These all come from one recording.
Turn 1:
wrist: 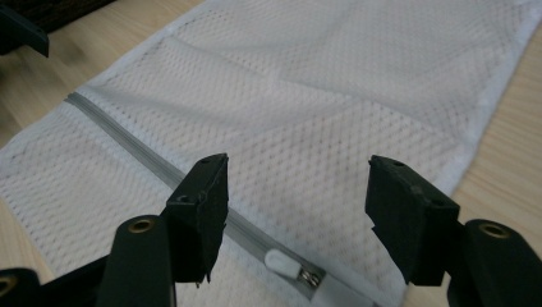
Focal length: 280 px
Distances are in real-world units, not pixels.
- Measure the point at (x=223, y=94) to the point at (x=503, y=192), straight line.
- 19.6 cm.
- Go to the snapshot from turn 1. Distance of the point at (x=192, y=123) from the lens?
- 21.1 cm.
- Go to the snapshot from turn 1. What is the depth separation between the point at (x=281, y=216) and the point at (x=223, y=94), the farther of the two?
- 6.1 cm.
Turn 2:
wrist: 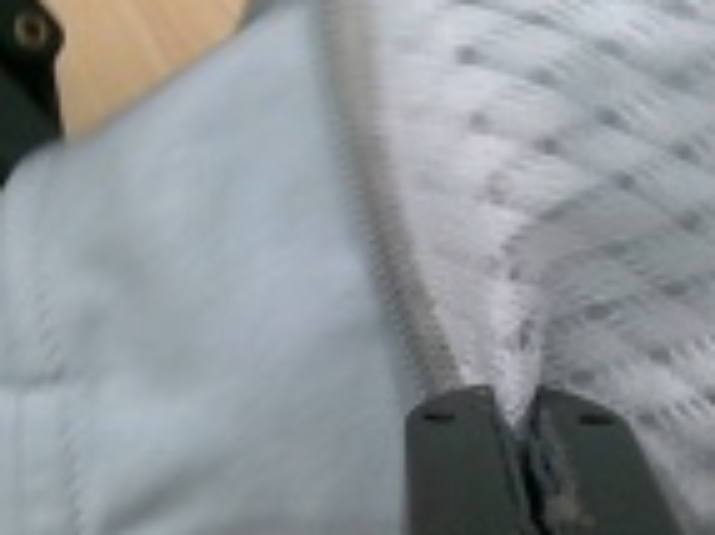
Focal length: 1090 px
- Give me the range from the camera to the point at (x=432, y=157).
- 11.3 cm.
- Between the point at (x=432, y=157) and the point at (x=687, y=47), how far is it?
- 3.1 cm.
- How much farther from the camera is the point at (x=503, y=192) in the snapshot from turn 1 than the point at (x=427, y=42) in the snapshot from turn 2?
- 3.4 cm.
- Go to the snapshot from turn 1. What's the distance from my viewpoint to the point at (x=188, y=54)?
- 25.5 cm.
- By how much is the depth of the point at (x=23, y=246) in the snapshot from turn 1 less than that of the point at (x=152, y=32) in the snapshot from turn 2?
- 11.9 cm.
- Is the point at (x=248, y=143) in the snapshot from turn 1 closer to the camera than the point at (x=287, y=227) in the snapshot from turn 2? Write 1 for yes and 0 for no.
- 0
